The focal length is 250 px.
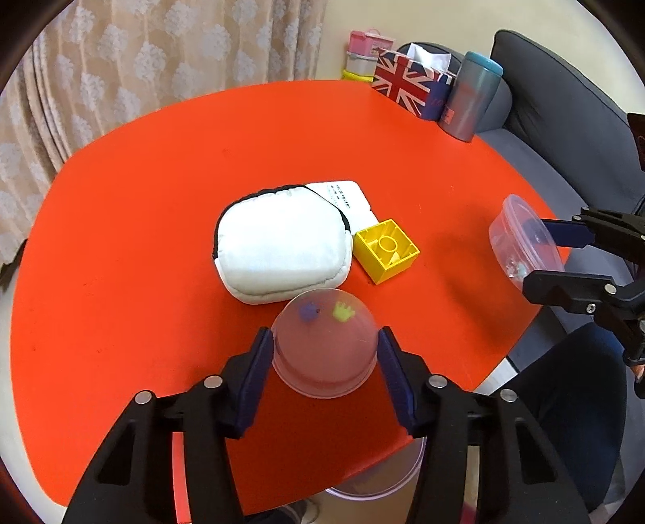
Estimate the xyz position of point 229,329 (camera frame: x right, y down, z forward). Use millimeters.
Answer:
(-55, 33, 134)

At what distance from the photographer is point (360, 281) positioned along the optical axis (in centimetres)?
16.1

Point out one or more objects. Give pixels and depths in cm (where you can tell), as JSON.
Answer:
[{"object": "grey tumbler", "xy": [470, 101], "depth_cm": 26.3}, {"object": "white card", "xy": [347, 198], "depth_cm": 19.1}, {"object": "clear plastic cup", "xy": [325, 363]}, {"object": "grey sofa", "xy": [564, 121]}, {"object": "white pouch", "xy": [282, 250], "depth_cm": 14.2}, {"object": "red table", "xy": [141, 202], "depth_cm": 17.5}]

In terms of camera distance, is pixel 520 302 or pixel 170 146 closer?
pixel 520 302

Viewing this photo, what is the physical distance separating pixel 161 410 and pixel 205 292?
91 mm

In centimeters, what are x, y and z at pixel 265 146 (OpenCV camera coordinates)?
(-6.4, -13.3, 23.2)

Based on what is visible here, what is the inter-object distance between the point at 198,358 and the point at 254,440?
55 millimetres

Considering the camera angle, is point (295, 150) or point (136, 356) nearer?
point (136, 356)

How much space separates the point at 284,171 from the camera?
21.1cm

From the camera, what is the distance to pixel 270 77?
2.999 feet

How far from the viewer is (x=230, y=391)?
73 millimetres

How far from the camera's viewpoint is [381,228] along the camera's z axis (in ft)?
0.527

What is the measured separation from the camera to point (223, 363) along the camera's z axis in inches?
4.84

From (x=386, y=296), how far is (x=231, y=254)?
101 mm

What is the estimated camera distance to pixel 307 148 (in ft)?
0.774

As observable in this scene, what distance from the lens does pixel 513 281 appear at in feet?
0.336

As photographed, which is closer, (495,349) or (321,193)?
(495,349)
